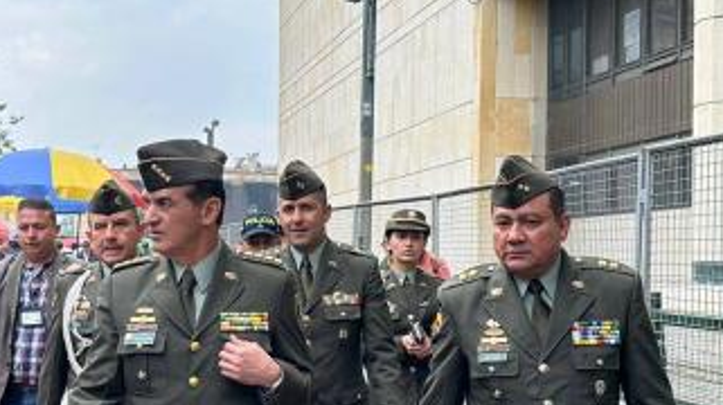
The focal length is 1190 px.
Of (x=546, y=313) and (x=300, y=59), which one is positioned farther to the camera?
(x=300, y=59)

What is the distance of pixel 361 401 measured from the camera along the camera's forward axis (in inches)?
236

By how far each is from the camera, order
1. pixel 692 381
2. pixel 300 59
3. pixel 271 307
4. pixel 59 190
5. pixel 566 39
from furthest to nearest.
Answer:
pixel 300 59 → pixel 566 39 → pixel 59 190 → pixel 692 381 → pixel 271 307

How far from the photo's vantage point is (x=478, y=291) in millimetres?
4224

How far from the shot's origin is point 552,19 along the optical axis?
21031 mm

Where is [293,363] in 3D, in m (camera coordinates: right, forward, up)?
(-0.23, 4.02, -0.54)

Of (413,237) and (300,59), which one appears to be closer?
(413,237)

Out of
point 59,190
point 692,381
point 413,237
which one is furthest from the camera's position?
point 59,190

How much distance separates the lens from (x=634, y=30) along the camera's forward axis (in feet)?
59.1

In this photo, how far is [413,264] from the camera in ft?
24.6

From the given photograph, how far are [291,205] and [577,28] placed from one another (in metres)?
14.6

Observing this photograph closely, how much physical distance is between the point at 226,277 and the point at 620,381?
1381 millimetres

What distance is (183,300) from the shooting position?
389 cm

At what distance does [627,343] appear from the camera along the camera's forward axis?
407cm

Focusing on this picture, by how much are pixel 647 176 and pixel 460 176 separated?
15641 mm

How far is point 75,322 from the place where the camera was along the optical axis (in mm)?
5416

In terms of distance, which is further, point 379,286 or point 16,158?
point 16,158

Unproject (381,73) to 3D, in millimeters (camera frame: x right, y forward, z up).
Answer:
(484, 28623, 3124)

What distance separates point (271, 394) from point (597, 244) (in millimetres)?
4164

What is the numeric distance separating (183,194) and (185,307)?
14.6 inches

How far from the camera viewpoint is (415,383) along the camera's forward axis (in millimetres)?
7099

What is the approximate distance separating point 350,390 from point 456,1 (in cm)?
1746

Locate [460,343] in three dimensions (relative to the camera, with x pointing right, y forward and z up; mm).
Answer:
(343, 4189, -488)
